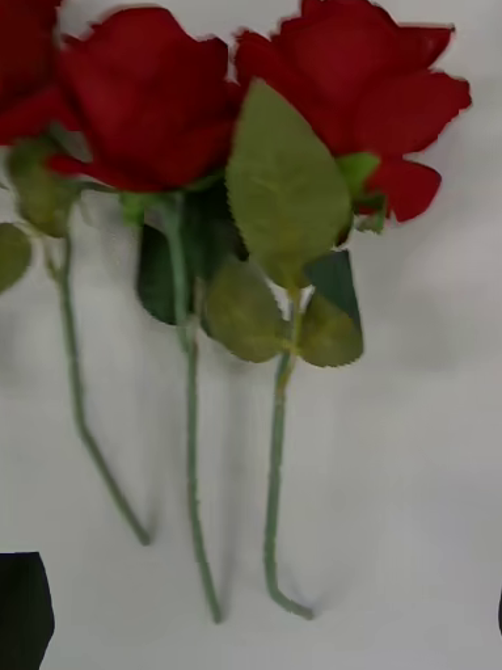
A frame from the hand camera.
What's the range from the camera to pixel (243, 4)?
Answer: about 22.2 centimeters
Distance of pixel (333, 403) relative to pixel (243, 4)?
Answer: about 19.0 centimeters
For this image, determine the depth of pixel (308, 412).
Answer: about 26.1 centimeters
